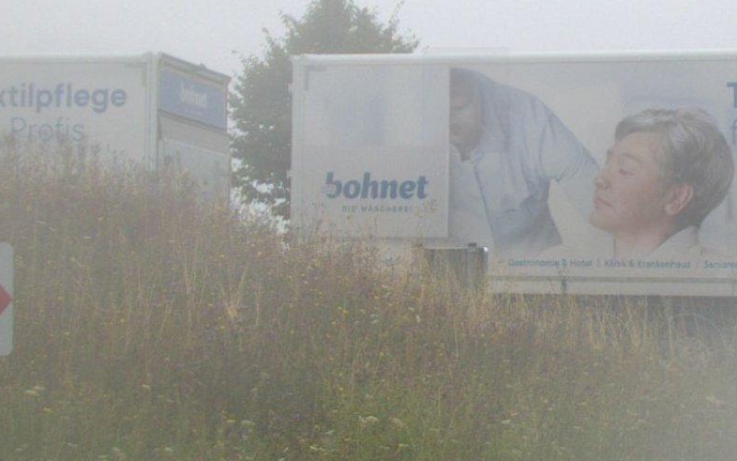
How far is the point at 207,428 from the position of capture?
14254mm

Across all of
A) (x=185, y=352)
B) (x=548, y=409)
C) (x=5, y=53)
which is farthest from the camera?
(x=5, y=53)

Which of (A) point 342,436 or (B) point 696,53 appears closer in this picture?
(A) point 342,436

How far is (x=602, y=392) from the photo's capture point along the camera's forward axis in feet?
60.4

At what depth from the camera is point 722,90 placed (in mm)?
32865

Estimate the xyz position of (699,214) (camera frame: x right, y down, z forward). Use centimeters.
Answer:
(341, -16, 3295)

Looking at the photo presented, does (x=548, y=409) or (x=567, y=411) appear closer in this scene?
(x=567, y=411)

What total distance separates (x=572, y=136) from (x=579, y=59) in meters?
0.80

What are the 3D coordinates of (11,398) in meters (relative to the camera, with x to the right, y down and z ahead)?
(-1.76, 0.82, 15.93)

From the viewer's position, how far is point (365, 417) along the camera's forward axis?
14.8 m

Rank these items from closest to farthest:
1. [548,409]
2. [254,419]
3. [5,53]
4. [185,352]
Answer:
[185,352] < [254,419] < [548,409] < [5,53]

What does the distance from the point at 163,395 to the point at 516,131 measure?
65.5ft

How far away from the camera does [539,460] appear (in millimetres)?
15042

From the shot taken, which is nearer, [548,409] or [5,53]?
[548,409]

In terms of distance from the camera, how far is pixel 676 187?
33.0 m

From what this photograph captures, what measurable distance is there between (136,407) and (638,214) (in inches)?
687

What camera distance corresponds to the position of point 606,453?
1564 centimetres

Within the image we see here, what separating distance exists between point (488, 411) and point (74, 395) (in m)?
3.84

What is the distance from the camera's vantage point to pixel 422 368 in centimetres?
1714

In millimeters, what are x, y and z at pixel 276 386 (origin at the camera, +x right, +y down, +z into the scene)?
(-484, 809, 16830)

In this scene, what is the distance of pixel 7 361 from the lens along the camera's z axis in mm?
14187

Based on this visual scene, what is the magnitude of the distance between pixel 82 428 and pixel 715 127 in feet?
63.5

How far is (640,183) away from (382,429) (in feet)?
63.0
